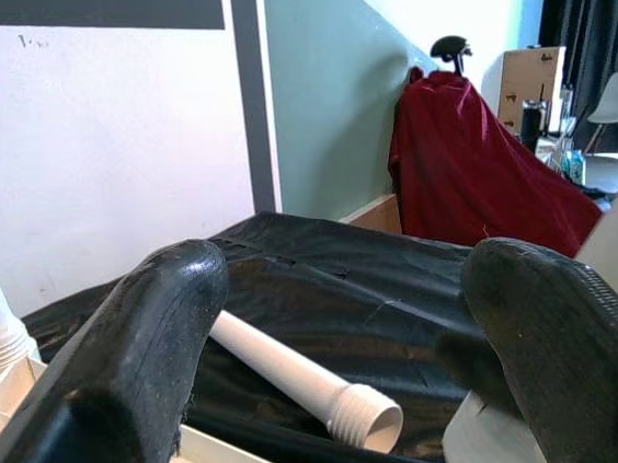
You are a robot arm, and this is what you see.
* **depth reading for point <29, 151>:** 63.4 cm
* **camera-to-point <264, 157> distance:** 107.3 cm
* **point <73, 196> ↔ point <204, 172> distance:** 27.7 cm
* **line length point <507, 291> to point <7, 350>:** 48.6 cm
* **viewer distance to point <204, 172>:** 92.1 cm
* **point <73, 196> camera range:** 70.4 cm
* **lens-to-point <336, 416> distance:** 34.6 cm
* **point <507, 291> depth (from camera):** 8.5 cm
